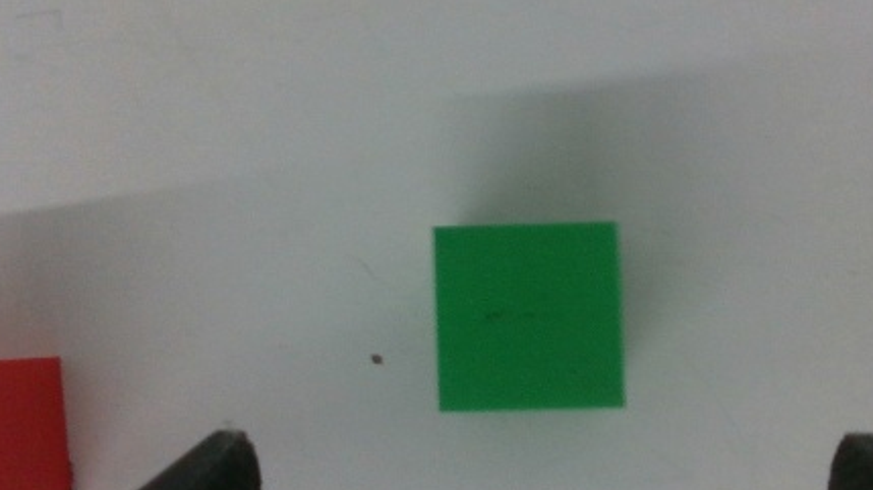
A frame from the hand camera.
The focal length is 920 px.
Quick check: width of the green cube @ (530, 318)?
4.9 centimeters
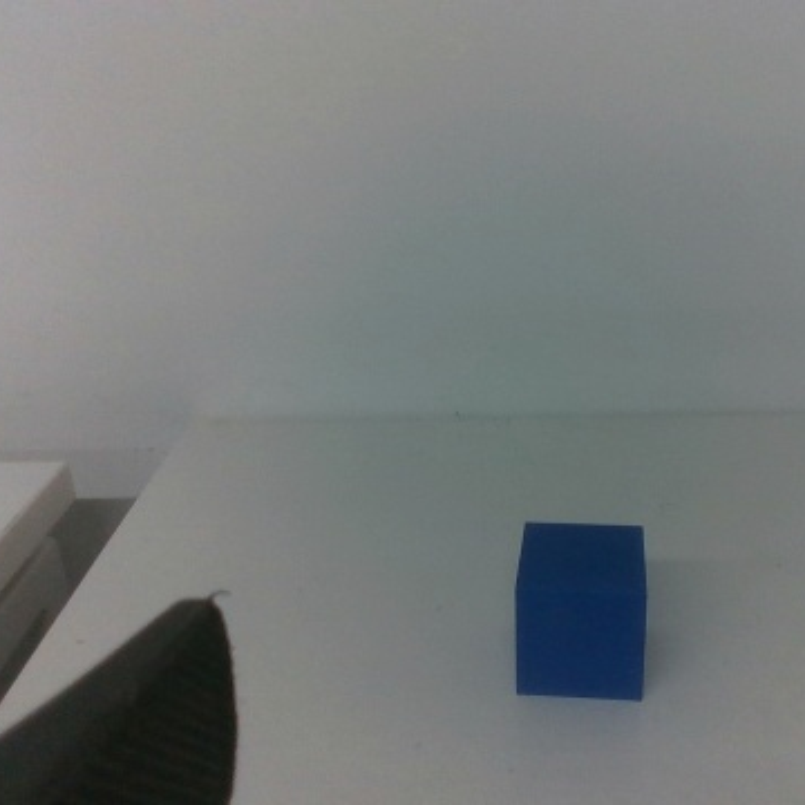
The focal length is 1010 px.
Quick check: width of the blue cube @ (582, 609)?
5.0 centimeters
